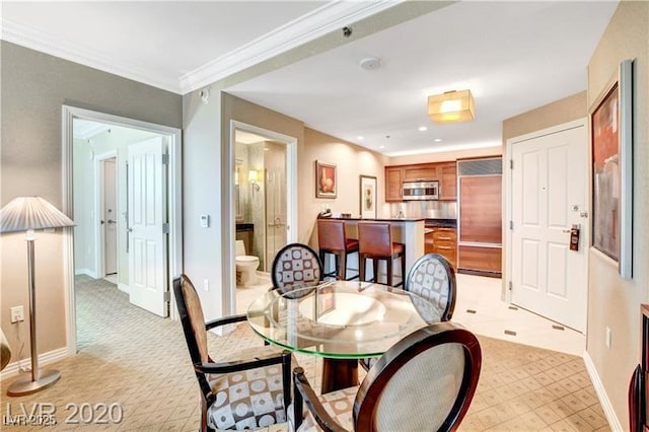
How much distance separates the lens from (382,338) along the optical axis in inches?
58.7

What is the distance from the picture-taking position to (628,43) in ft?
5.29

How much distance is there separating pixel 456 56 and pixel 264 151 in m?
3.80

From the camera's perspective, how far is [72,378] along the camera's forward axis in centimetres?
222

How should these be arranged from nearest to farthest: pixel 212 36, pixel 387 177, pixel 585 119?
1. pixel 212 36
2. pixel 585 119
3. pixel 387 177

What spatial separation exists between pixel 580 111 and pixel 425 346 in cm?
350

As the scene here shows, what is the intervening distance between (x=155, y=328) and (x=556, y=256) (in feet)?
14.4

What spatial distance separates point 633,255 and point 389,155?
5.37 metres

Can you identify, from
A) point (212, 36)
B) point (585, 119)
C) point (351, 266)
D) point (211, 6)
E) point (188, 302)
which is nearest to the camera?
point (188, 302)

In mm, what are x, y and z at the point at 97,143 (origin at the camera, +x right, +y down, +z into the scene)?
(-3705, -1185, 4895)

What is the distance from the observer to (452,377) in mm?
883

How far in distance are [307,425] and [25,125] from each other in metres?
2.92

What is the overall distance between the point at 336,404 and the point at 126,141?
4438 millimetres

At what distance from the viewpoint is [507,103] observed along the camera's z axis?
132 inches

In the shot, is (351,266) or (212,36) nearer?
(212,36)

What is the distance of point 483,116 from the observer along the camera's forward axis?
12.6 ft

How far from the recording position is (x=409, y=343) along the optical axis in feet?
2.49

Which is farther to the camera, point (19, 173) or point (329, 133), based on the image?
point (329, 133)

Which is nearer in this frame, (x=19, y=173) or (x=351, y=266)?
(x=19, y=173)

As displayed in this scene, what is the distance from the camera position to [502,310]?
11.8 ft

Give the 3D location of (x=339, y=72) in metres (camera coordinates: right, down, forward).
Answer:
(0.12, -1.21, 2.53)

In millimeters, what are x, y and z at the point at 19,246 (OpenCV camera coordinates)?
(-2328, 236, 2287)

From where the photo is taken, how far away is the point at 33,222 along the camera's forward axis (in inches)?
81.9
